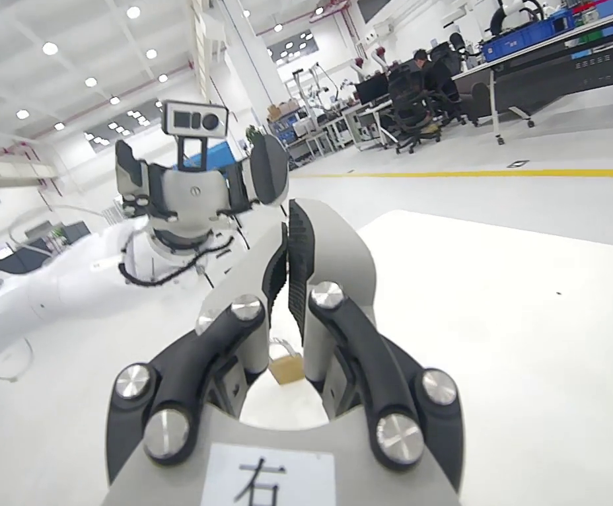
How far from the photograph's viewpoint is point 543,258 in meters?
0.385

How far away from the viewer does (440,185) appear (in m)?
2.777

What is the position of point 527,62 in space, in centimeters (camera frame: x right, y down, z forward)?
(181.9, -155.0, 249.3)

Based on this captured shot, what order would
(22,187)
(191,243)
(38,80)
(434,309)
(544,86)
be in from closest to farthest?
(191,243) → (434,309) → (544,86) → (38,80) → (22,187)

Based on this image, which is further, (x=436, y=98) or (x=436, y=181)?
(x=436, y=98)

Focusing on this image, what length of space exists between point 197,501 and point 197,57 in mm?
6964

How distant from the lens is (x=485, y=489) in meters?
0.225

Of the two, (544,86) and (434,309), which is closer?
(434,309)

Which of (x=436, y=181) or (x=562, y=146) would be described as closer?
(x=562, y=146)

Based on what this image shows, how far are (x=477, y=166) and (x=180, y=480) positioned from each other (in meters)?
3.207

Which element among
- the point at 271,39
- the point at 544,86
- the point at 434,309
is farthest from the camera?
the point at 271,39

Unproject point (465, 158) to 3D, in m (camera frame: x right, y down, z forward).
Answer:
(1.536, -0.909, 3.056)

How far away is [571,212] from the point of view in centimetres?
164.1

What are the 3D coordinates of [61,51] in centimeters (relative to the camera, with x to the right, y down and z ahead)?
(-340.5, -281.5, 366.7)

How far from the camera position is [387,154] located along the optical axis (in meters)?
4.924

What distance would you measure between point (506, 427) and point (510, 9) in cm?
433.0

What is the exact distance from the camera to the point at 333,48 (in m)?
6.583

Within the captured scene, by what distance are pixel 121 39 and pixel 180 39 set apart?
3.927ft

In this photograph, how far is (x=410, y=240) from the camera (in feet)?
1.861

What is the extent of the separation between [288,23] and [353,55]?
159.3 centimetres

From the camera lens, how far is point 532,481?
216 mm

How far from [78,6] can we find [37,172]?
339.9 cm

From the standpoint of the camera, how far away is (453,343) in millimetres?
343
